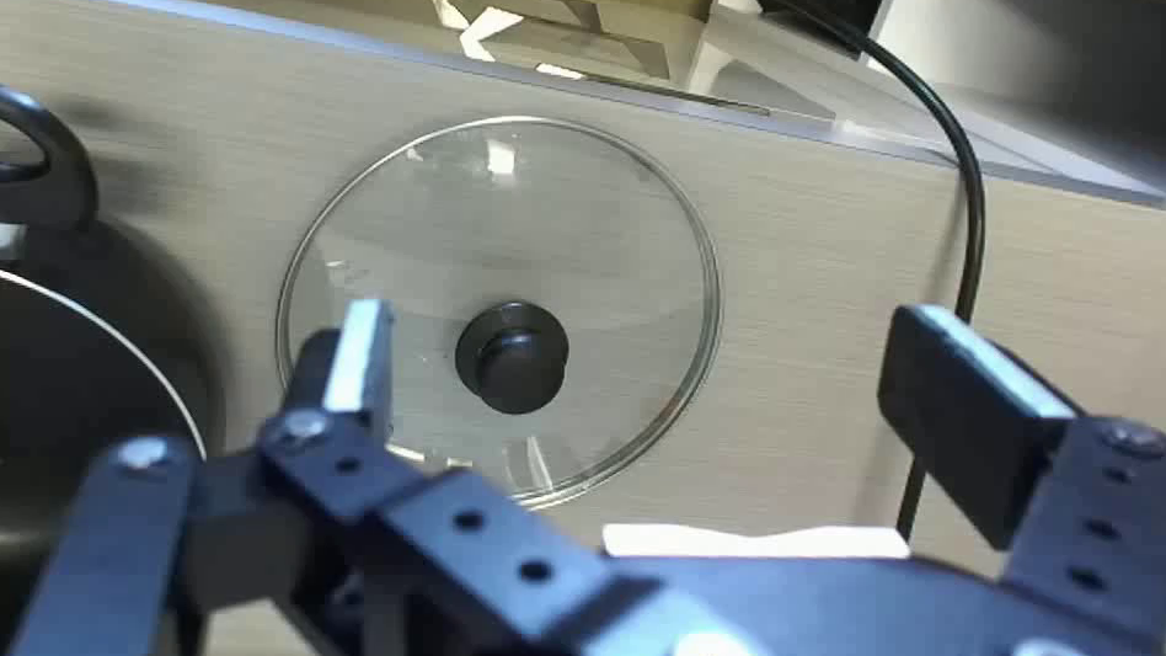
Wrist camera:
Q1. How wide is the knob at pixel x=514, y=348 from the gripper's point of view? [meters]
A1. ~0.060 meters

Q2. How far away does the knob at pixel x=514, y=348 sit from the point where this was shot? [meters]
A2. ~0.480 meters

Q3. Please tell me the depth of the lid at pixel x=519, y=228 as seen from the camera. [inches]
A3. ~19.0 inches

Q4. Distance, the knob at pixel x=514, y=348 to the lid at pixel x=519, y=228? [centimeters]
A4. ~6.4 centimeters

